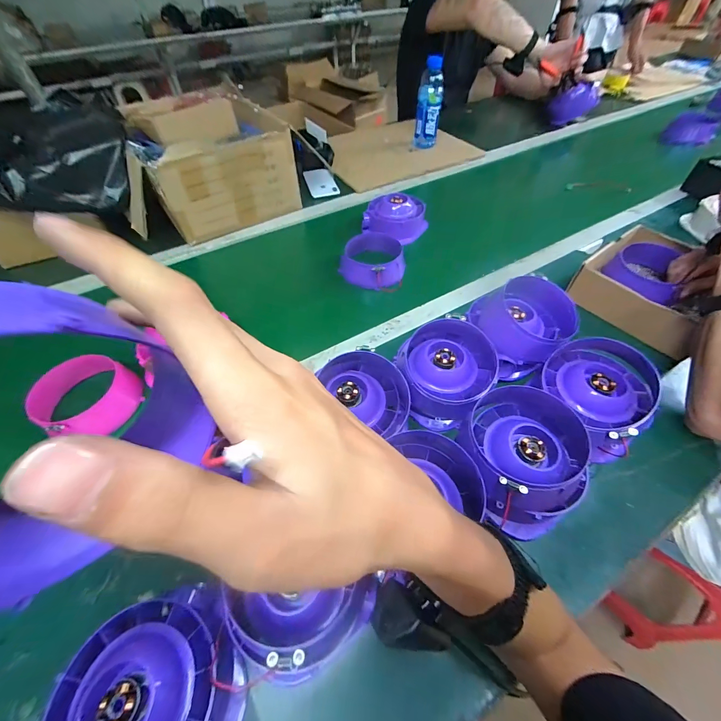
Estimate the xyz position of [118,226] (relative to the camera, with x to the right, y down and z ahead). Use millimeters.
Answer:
(-517, -286, 677)

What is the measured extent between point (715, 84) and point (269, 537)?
7.215ft

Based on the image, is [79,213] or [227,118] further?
[227,118]

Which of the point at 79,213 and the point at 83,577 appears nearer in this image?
the point at 83,577

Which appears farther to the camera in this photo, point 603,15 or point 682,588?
point 603,15

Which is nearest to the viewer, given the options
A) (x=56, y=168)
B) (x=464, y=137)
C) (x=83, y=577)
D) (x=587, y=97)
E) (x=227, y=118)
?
(x=83, y=577)

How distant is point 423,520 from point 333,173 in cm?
94.3

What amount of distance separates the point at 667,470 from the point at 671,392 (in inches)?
5.37

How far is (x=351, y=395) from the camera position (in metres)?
0.389

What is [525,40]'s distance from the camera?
960 millimetres

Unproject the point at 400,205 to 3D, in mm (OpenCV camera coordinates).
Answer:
(90, -346, 706)

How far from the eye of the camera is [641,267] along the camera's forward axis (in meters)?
0.604

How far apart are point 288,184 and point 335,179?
16.9cm

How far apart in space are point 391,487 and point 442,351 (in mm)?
332

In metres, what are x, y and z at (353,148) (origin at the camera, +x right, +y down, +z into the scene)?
(-0.021, -0.617, 0.920)

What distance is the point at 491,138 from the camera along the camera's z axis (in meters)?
1.268

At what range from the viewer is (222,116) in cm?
72.9

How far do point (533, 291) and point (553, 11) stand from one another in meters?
1.628

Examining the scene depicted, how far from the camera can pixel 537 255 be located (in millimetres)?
667

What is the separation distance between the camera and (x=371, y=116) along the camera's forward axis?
2.261 metres

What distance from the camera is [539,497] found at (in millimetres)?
335

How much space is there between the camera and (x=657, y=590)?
2.648 feet

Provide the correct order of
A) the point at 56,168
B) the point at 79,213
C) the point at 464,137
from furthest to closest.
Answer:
the point at 464,137 > the point at 79,213 > the point at 56,168
